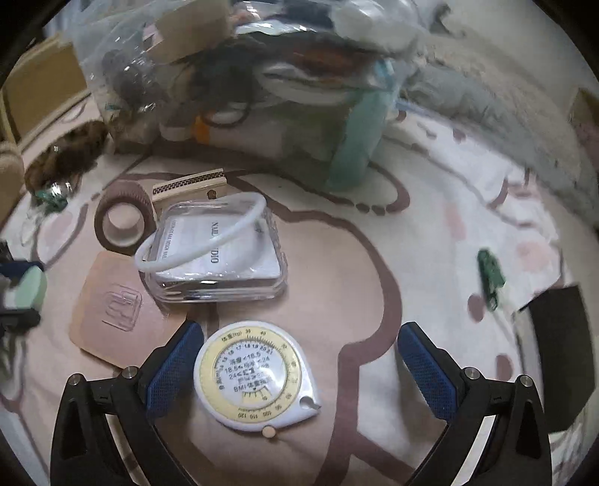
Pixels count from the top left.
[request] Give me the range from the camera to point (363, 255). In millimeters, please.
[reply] Roughly 146 millimeters
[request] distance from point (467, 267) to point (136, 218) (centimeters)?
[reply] Roughly 25.9 centimeters
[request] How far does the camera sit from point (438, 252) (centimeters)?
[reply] Roughly 15.3 centimeters
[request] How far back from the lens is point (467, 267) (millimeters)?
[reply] Roughly 148 millimeters
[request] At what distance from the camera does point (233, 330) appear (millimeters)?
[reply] Roughly 100 millimeters
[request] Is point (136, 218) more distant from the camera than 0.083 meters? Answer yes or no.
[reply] Yes
